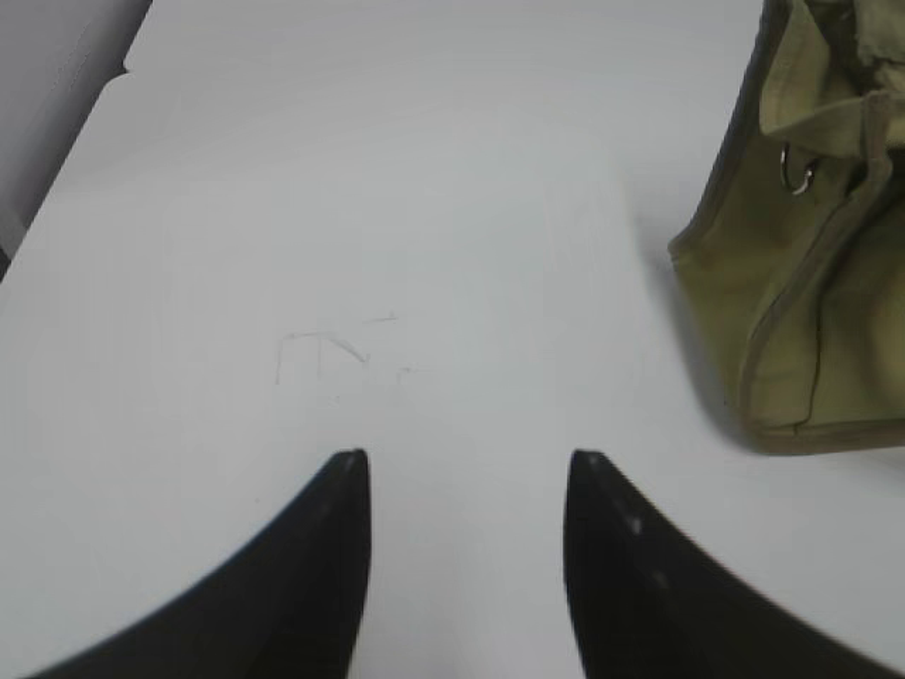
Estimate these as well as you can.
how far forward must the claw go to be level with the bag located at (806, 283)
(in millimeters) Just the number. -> 206
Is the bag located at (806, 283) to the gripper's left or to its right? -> right
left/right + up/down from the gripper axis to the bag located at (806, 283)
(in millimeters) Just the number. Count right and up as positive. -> 158, -25
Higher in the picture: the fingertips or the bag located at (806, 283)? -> the bag located at (806, 283)
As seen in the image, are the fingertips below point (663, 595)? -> no
